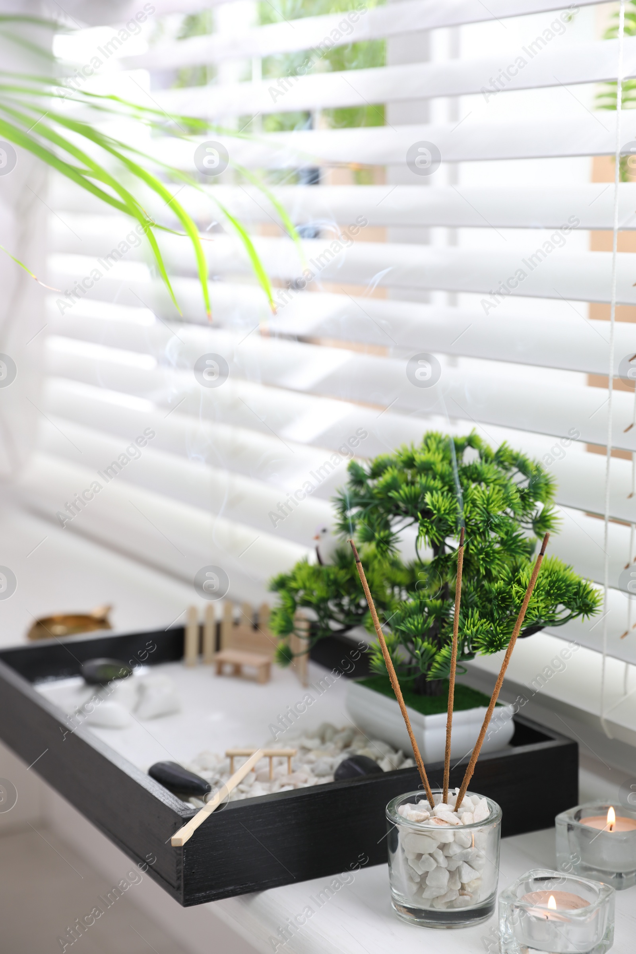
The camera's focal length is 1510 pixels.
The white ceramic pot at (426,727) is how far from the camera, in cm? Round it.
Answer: 95 cm or so.
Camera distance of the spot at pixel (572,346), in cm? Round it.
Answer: The camera is 99 cm from the spot at pixel (572,346).
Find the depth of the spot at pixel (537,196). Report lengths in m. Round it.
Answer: It's 1.02 m away.
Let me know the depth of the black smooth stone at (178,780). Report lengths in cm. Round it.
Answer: About 94 cm from the camera.
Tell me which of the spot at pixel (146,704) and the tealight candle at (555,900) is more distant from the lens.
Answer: That would be the spot at pixel (146,704).
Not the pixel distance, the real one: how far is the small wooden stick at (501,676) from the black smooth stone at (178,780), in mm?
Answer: Best guess: 231 mm.
